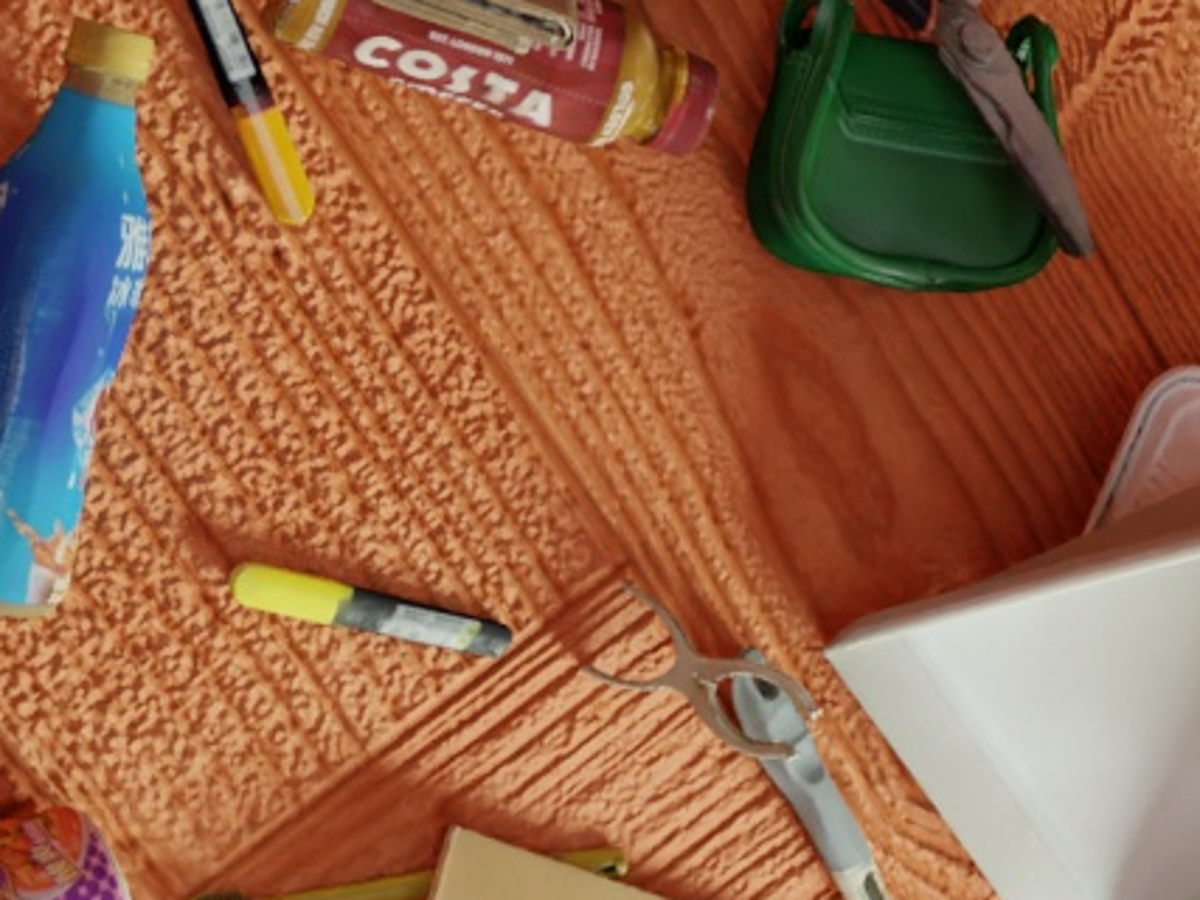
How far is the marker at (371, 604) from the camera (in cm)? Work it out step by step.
Edge pixels: (230, 579), (511, 645)
True size across the line of sight ~ 11.8 cm
Size in the image = sqrt((511 - 230)**2 + (645 - 579)**2) = 289 px
Focal length ~ 2580 px
Depth = focal length * true size / size in the image = 2580 * 11.8 / 289 = 105.3 cm
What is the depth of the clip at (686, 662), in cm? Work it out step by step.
Edge pixels: (584, 662), (770, 759)
True size across the line of sight ~ 8.8 cm
Size in the image = sqrt((770 - 584)**2 + (759 - 662)**2) = 210 px
Depth = focal length * true size / size in the image = 2580 * 8.8 / 210 = 108.1 cm
